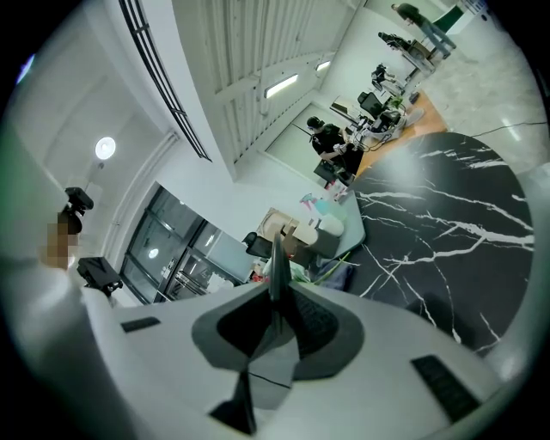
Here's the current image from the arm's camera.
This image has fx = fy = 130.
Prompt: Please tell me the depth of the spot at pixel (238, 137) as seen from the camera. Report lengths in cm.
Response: ~254.6 cm.

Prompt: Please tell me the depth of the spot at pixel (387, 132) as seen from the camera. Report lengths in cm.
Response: ~85.3 cm.

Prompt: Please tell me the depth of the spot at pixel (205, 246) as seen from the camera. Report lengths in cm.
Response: ~316.1 cm.

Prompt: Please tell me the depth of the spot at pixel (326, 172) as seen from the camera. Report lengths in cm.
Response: ~311.9 cm.

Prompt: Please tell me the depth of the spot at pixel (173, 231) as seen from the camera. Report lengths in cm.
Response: ~304.5 cm.

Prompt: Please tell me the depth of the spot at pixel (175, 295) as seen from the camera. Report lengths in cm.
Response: ~278.2 cm.

